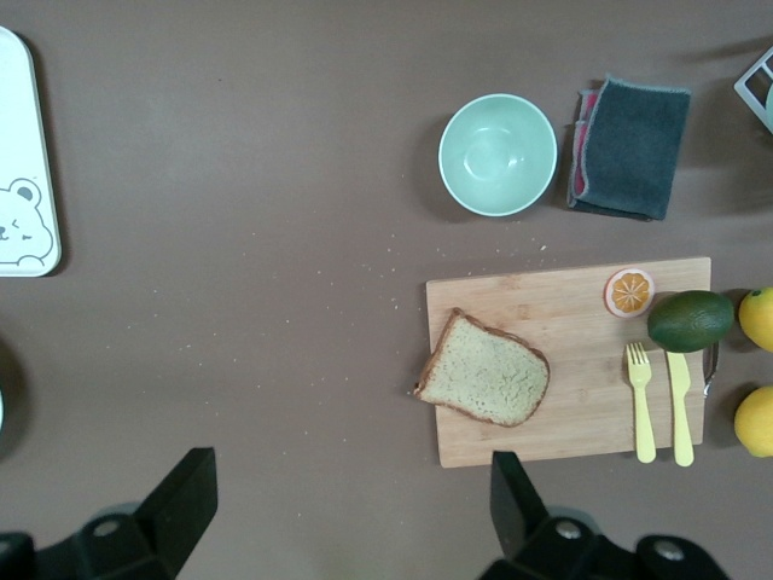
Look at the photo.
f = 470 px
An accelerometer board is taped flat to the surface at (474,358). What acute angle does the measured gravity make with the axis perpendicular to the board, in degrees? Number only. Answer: 1
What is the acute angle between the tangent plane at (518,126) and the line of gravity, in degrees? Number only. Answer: 39
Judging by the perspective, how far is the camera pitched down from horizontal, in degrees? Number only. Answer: 79
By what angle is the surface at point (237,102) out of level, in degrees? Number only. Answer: 0
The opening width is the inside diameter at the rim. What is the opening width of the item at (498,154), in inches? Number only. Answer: 4.3
